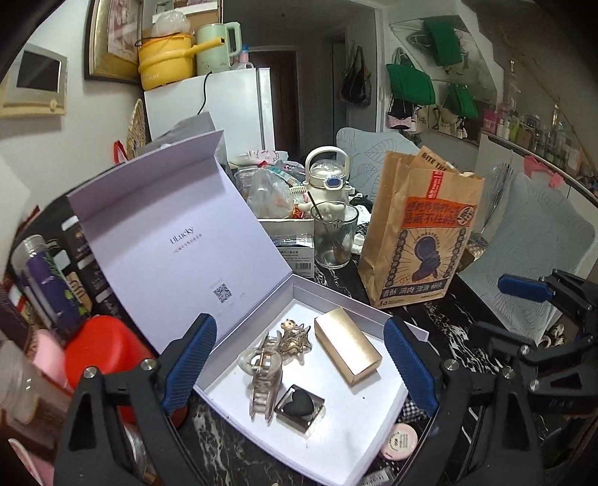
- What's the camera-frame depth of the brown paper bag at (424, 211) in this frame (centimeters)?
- I'd estimate 25.7cm.
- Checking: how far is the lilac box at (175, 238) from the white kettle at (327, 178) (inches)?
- That's roughly 12.3in.
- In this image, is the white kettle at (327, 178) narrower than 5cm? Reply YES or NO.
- NO
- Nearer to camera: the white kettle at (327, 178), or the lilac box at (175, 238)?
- It's the lilac box.
